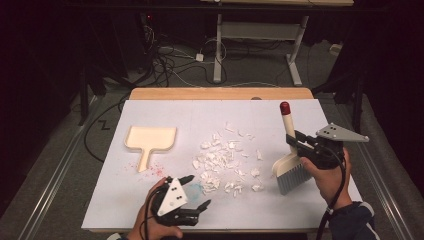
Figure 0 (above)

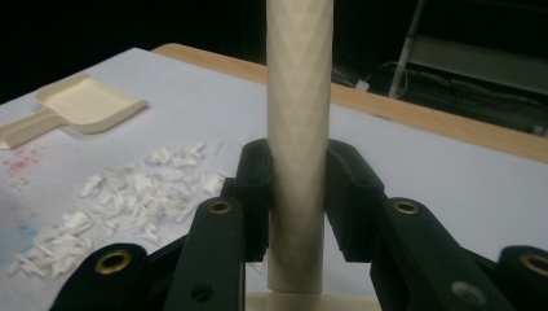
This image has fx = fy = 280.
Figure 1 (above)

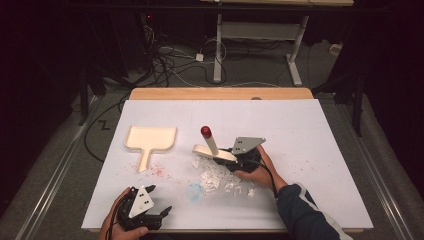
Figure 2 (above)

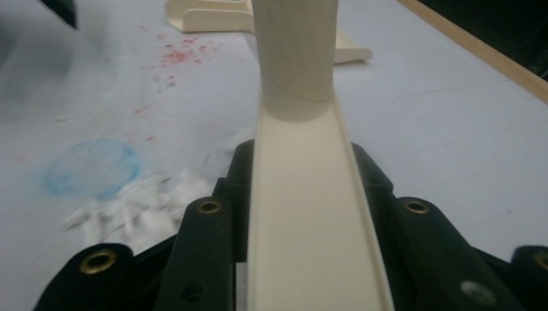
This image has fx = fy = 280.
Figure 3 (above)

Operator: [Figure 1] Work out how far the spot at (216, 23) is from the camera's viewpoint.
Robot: Looks like 136.6 cm.
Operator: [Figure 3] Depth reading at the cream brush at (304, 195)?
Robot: 7.8 cm, roughly.
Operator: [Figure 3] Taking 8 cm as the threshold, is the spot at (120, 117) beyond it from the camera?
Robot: Yep.
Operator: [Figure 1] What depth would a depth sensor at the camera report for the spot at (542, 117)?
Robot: It's roughly 140.8 cm from the lens.
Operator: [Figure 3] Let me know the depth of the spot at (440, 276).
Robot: I'd say 5.2 cm.
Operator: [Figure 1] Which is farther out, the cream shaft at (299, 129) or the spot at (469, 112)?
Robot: That's the spot at (469, 112).
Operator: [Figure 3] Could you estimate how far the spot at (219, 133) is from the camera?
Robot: Looks like 19.2 cm.
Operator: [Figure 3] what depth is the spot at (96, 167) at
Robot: Close to 16.2 cm.
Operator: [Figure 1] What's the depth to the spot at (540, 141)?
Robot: I'd say 38.8 cm.
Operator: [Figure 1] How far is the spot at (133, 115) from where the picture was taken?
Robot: It's about 42.7 cm away.
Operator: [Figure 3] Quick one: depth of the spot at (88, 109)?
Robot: Its depth is about 19.2 cm.
